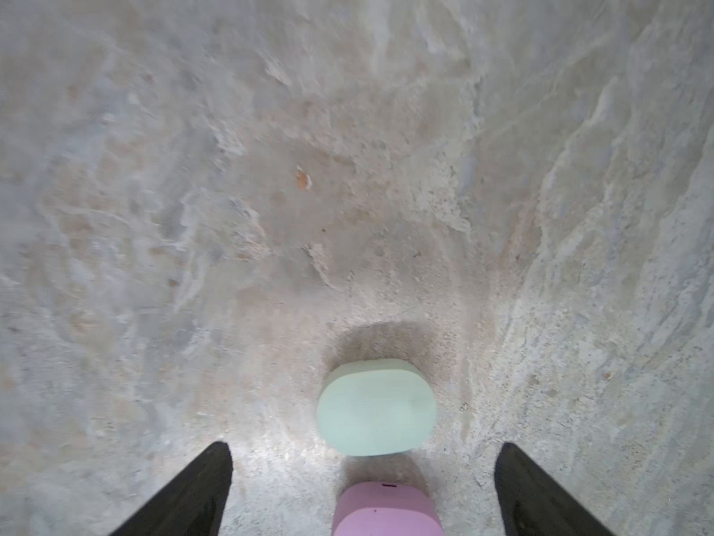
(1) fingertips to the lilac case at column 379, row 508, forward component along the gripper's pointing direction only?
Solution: About 28 millimeters.
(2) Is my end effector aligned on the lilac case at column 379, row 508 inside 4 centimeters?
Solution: Nope.
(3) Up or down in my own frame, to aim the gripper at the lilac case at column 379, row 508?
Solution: In the tool frame, pointing straight at the lilac case at column 379, row 508 requires the gripper to move down.
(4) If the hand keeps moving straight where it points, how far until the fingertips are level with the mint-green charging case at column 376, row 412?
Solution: 43 millimeters in the pointing direction.
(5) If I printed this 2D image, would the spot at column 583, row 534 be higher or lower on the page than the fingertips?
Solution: In the 2D image, the spot at column 583, row 534 appears lower than the fingertips.
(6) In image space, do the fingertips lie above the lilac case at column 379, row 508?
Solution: Yep.
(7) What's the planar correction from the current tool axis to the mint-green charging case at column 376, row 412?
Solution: The gripper should go 8 millimeters to the right and 30 millimeters down.
